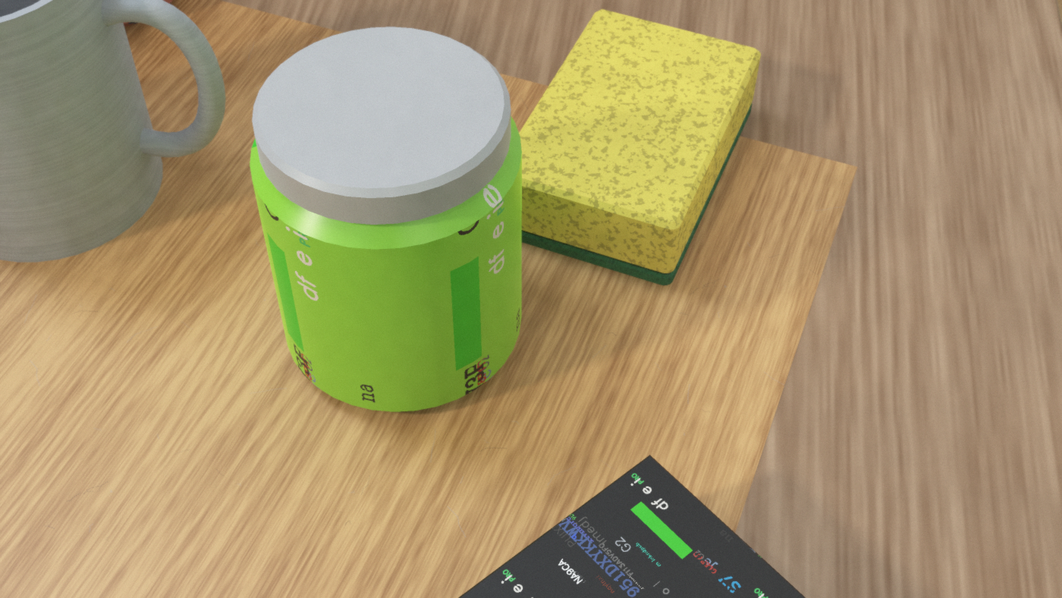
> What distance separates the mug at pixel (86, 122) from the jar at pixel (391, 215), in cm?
15.4 cm
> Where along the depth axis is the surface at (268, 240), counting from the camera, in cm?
41.7 cm
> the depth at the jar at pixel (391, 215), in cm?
38.2 cm
